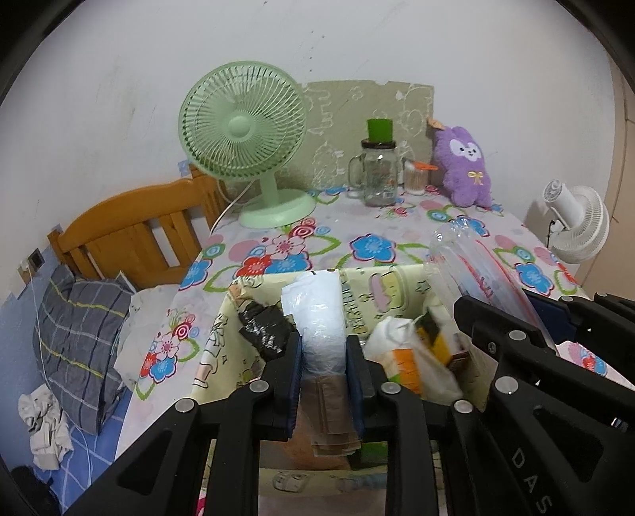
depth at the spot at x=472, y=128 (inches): 19
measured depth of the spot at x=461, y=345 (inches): 6
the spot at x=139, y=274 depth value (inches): 28
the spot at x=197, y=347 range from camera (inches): 10
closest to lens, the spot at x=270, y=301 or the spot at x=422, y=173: spot at x=270, y=301
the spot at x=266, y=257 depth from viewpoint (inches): 16
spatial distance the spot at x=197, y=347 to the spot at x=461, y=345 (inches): 11
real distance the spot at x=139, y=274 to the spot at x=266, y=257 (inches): 26
